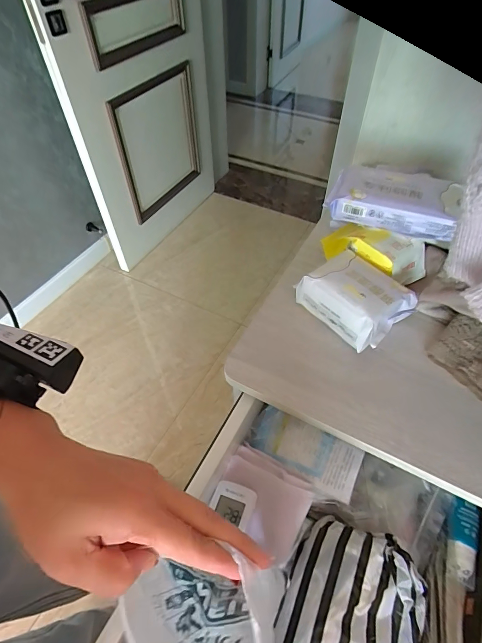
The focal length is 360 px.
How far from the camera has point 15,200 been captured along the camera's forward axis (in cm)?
134.7

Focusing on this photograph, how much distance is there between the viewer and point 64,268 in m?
1.547

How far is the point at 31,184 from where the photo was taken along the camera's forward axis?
4.567 feet

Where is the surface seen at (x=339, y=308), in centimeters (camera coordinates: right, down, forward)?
(11.8, -1.6, 43.0)

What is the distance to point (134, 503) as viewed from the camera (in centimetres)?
19.6

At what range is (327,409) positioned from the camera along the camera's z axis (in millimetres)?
406

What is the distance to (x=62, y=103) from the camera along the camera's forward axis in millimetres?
1201

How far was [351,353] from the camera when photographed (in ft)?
1.463

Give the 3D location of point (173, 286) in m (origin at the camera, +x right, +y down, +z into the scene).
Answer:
(-0.305, -0.159, 1.606)

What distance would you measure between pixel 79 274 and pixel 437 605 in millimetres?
1647

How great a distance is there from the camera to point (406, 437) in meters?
0.381

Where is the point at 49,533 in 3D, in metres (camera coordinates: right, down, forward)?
(-0.100, 0.111, 0.187)

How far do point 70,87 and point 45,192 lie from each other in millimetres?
459

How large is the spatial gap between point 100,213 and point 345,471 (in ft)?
4.973

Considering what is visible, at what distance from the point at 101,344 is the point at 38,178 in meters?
0.696

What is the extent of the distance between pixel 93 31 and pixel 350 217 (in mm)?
1137

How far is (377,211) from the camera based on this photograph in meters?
0.467

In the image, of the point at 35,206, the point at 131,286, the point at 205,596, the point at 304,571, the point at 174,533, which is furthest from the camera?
the point at 131,286

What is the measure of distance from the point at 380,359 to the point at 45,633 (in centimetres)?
69.5

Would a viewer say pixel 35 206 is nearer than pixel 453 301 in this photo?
No

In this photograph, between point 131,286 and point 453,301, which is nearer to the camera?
point 453,301

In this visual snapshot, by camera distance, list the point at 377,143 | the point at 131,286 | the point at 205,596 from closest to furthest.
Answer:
the point at 205,596
the point at 377,143
the point at 131,286

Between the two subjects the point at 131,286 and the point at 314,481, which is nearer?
the point at 314,481
